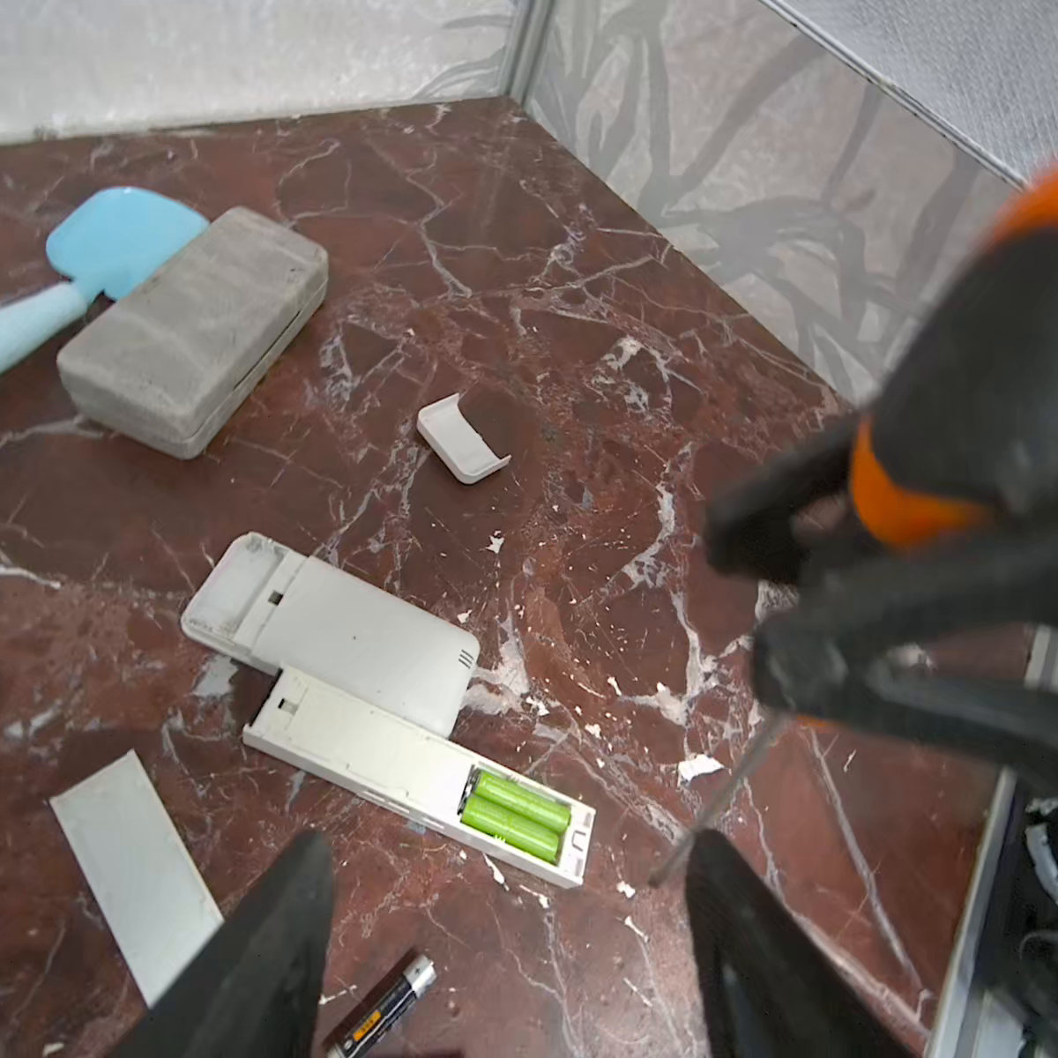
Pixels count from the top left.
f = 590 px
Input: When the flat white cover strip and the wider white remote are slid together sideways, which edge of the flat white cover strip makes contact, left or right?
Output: right
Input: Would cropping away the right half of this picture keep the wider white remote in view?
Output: yes
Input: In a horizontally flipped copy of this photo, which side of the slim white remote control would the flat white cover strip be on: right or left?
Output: right
